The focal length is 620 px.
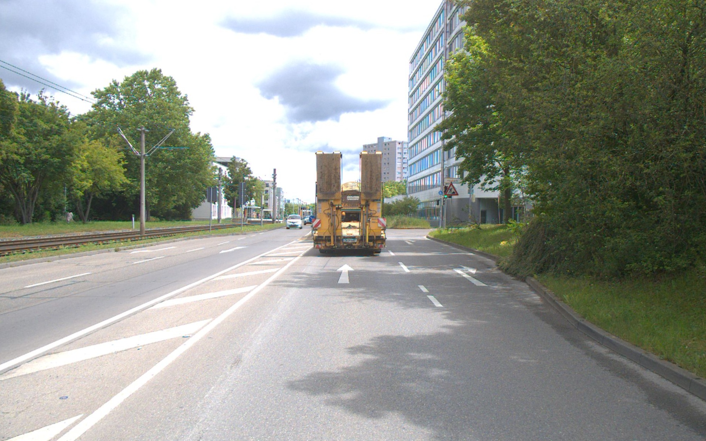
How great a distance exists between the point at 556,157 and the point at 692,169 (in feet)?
7.81

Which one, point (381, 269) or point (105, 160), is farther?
point (105, 160)

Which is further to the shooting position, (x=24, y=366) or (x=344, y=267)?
(x=344, y=267)

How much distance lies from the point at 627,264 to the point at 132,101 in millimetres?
74230

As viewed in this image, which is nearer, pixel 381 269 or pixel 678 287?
pixel 678 287

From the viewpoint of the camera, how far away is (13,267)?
16843 mm

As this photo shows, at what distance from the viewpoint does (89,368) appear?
237 inches

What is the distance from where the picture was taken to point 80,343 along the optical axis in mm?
7177

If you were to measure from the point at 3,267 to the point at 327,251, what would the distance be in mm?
10186

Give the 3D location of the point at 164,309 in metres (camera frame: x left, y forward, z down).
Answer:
(2.88, 9.51, 1.30)

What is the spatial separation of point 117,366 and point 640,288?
8.20 metres

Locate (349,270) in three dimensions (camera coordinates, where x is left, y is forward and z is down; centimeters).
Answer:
(7, 1565, 121)

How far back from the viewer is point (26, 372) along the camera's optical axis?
584 cm

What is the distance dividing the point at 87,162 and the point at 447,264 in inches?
1568

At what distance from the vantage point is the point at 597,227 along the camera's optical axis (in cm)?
1290

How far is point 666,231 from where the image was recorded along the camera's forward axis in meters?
10.6

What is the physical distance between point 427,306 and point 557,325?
7.06 ft

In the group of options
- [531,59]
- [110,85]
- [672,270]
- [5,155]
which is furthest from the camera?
[110,85]

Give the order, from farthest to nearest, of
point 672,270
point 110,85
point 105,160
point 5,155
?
point 110,85 > point 105,160 > point 5,155 > point 672,270

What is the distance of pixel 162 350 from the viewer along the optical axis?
6806 millimetres

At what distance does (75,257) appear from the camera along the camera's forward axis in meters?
19.8

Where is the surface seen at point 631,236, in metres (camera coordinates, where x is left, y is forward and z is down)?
(-4.88, 10.72, 0.26)

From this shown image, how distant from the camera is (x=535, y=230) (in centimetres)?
1571
